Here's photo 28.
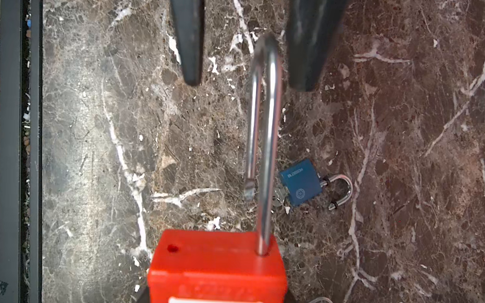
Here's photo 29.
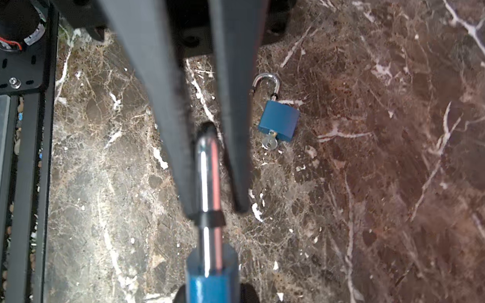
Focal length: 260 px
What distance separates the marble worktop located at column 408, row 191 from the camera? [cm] ~34.4 centimetres
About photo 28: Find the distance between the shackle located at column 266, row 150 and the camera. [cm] ~7.9 centimetres
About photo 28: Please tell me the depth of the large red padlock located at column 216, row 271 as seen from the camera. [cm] ~7.2 centimetres
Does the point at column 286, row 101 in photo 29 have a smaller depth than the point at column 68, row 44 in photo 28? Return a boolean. false
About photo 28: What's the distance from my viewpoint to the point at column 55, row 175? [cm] ~24.5 centimetres
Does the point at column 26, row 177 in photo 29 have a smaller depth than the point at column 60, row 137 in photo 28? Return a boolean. false
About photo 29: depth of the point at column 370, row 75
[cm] ~39.2 centimetres
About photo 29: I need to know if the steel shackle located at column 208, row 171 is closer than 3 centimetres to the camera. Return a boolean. false
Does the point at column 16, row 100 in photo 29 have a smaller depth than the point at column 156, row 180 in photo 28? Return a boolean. false
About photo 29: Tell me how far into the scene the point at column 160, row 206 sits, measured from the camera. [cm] ~30.5 centimetres
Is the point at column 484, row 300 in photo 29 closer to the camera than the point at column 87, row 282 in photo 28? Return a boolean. false
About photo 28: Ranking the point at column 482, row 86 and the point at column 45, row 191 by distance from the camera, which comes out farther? the point at column 482, row 86
